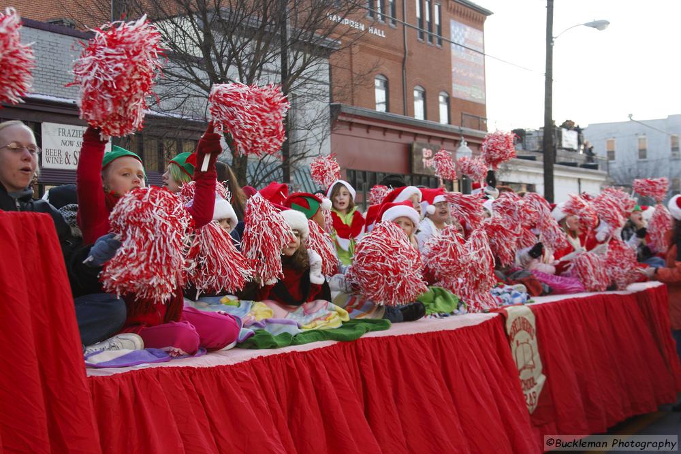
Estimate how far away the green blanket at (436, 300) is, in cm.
494.5
